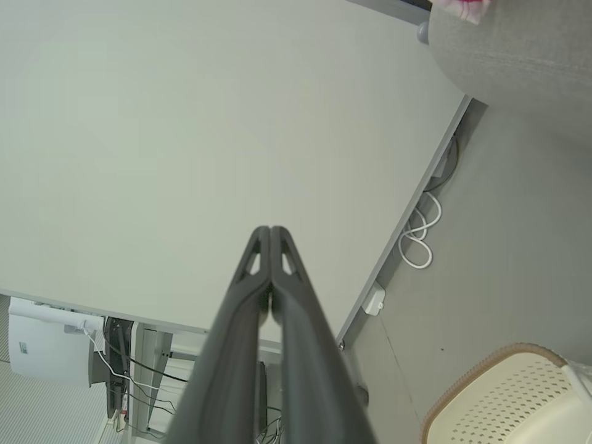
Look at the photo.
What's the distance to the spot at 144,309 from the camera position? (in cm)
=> 91.6
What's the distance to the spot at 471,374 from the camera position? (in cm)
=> 43.0
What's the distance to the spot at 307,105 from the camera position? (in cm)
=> 66.9
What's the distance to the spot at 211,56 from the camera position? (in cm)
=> 60.2
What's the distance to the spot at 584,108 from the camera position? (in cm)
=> 21.3
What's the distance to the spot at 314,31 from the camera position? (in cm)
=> 60.1
